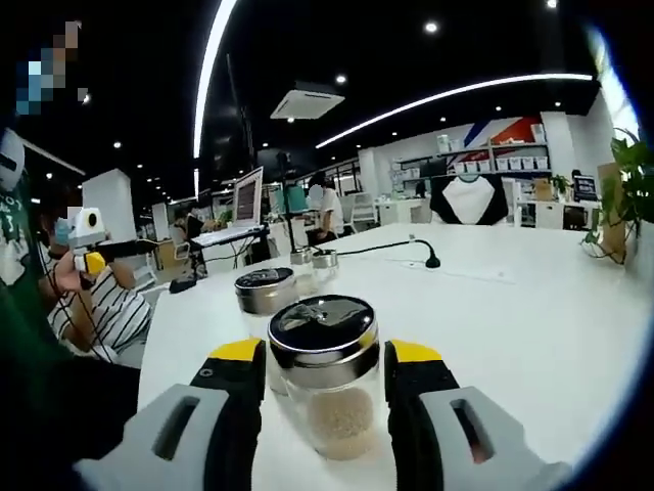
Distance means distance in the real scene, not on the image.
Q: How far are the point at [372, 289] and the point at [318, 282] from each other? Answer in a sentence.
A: The 3D distance between the point at [372, 289] and the point at [318, 282] comes to 10.7 centimeters.
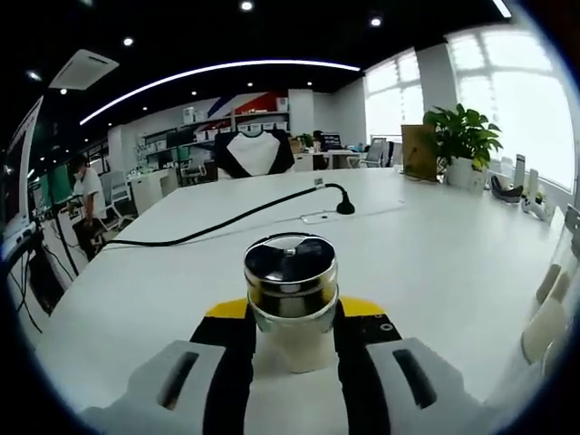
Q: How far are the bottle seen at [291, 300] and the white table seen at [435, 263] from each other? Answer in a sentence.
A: The 3D distance between the bottle seen at [291, 300] and the white table seen at [435, 263] comes to 21.6 centimeters.
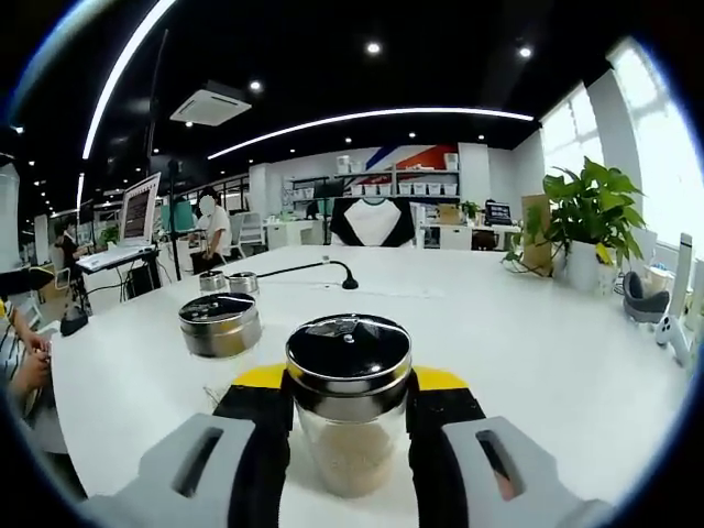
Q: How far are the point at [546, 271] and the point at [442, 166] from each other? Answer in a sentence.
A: The 3D distance between the point at [546, 271] and the point at [442, 166] comes to 491.4 centimeters.
